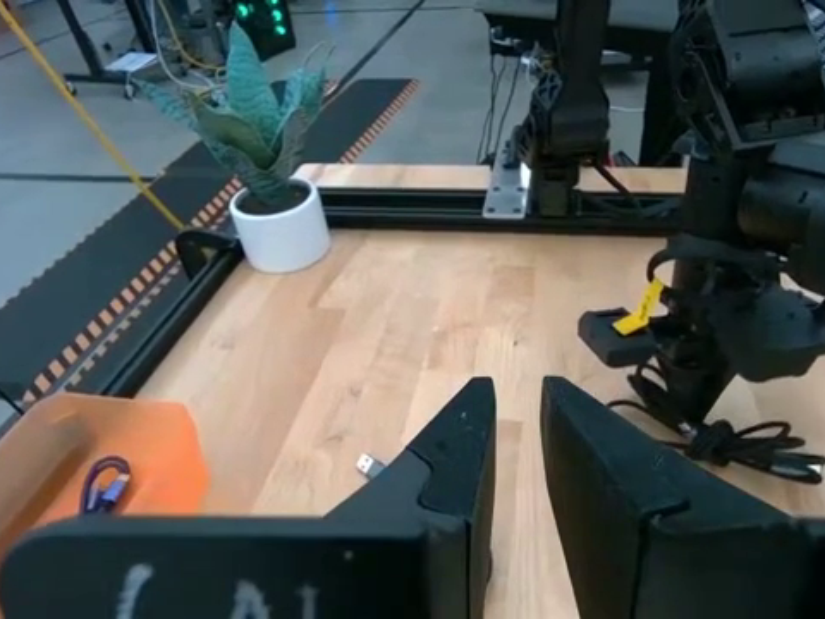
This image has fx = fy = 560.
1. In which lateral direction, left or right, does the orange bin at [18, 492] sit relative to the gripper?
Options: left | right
left
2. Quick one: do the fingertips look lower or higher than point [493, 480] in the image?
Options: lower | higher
higher
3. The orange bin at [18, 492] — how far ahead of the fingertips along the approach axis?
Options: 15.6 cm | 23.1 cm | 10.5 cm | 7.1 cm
23.1 cm
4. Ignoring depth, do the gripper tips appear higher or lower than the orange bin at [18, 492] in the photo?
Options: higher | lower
higher
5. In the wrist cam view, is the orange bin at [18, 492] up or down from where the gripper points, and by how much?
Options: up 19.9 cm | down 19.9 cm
down 19.9 cm
